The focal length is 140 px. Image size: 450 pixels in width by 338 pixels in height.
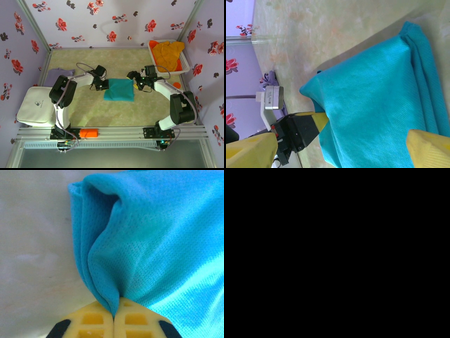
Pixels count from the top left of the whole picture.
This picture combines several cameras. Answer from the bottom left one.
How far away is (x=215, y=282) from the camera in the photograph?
0.357 ft

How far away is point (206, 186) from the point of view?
81 millimetres

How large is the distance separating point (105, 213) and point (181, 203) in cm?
4.3

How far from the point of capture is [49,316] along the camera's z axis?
3.07 inches

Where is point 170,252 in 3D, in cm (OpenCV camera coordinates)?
(3.8, -0.1, 9.0)

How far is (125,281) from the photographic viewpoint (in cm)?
8.1

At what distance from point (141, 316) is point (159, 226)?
0.048 metres

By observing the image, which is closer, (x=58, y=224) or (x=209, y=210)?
(x=58, y=224)

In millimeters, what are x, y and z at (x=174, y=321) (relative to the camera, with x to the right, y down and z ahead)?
(48, 52, 105)

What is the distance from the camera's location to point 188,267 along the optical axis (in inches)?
3.74

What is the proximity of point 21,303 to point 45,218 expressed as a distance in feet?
0.147

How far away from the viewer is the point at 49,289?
2.88 inches

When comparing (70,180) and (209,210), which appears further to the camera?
(209,210)

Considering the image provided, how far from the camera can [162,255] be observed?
0.289 ft

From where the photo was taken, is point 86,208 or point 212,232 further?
point 212,232

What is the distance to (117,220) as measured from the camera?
6.1cm

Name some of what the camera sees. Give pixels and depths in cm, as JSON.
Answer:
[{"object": "teal cloth", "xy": [157, 240], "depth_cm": 8.1}]
